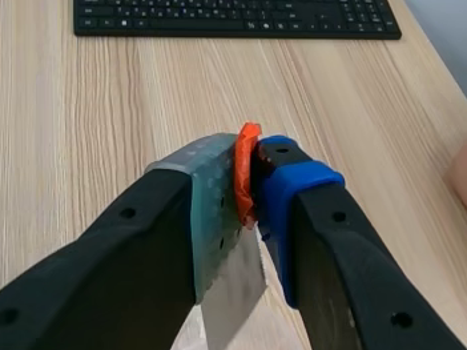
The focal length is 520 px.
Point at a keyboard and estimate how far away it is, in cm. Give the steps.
Position in the image: (119, 0)
Edges: (73, 0), (388, 7)
Span in pixels = √((388 − 73)² + (7 − 0)²) = 315 px
True span ≈ 40.3 cm
Depth = focal length × true span / span in pixels = 520 × 40.3 / 315 = 66.5 cm
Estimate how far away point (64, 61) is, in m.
0.553
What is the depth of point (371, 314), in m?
0.067
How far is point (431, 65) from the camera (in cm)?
68.3
